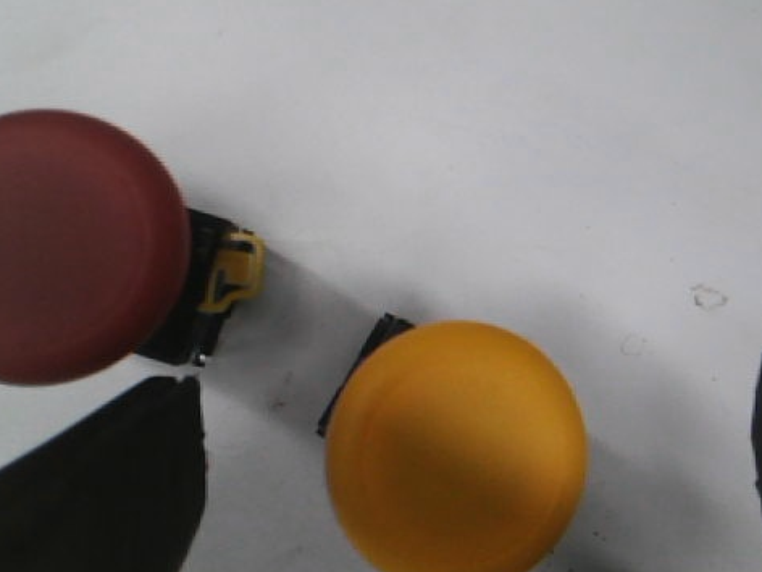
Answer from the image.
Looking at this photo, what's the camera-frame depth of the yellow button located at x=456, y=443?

about 114 mm

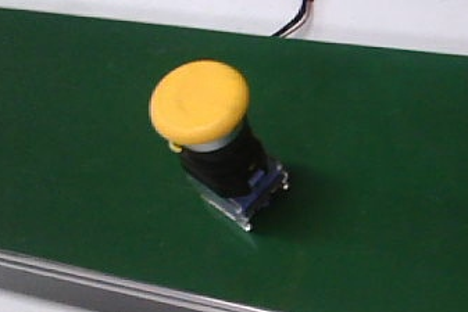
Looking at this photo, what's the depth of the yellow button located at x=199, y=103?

about 235 mm

